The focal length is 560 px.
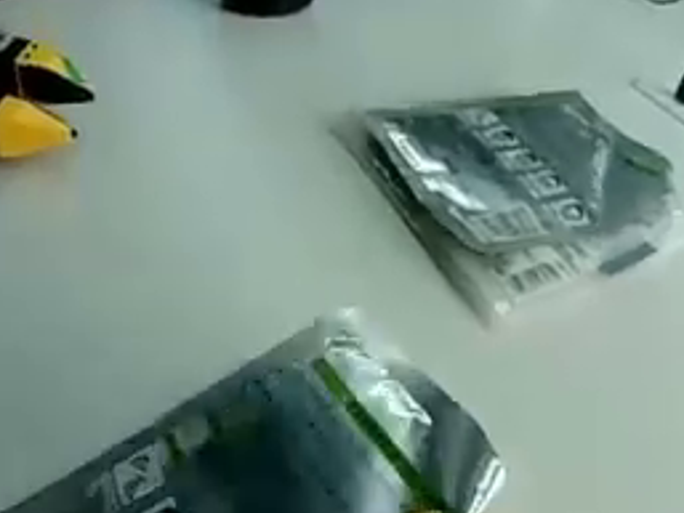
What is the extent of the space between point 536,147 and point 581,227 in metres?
0.062

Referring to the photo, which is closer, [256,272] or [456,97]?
[256,272]

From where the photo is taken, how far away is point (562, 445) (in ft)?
0.601

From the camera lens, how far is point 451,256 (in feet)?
0.792

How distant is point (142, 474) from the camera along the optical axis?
0.161m

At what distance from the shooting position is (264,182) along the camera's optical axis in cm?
27.7

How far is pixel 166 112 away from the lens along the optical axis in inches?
12.42

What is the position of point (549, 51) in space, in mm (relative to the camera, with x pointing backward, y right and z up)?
(-433, 170, 176)

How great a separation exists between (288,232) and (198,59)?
184 mm

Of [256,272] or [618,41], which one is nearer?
[256,272]

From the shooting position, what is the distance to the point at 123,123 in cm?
30.7

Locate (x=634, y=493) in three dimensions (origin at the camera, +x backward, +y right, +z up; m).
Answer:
(-0.168, 0.099, -0.086)

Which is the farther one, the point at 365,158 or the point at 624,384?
the point at 365,158

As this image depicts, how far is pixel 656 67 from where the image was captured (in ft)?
1.467

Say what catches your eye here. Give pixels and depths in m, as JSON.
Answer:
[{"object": "shiny silver pouch", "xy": [227, 485], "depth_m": 0.155}]

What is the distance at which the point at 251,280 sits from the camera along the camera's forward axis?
0.231m

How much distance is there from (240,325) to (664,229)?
8.39 inches

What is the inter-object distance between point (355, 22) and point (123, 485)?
1.251 ft
